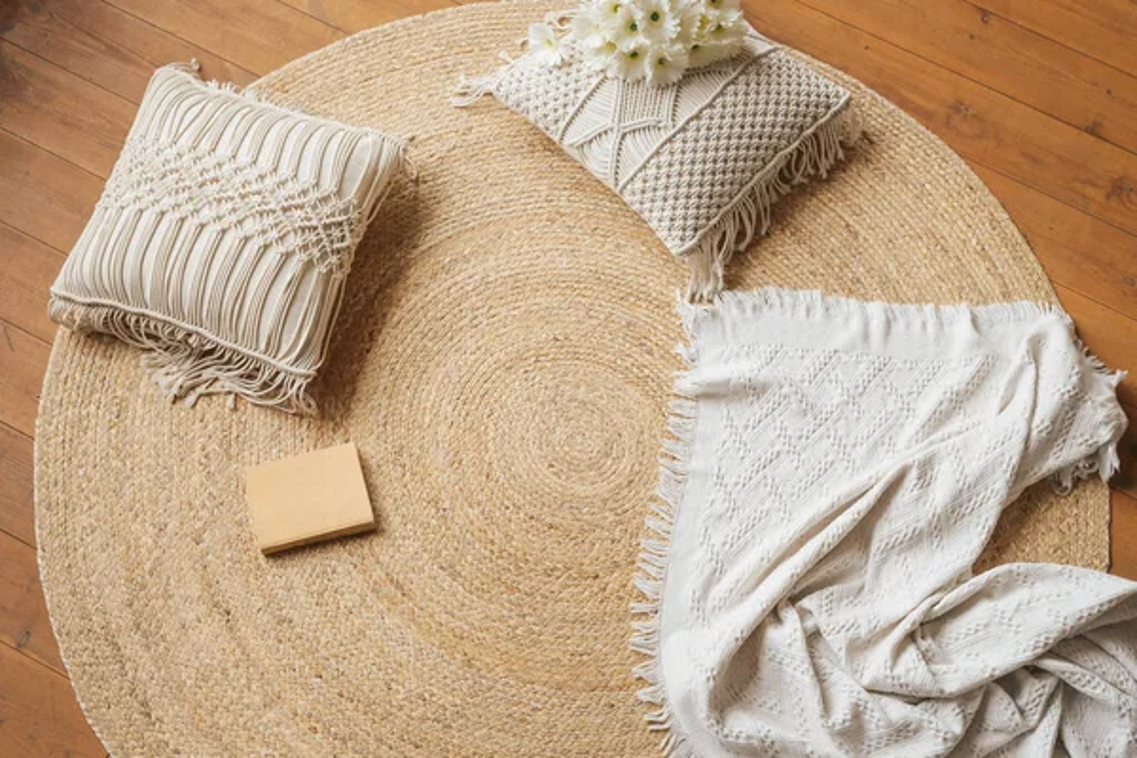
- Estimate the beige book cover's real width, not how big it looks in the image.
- Just about 0.2 m.
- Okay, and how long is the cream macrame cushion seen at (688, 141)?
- It's 0.6 m long.
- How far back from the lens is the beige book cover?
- Approximately 2.5 m.
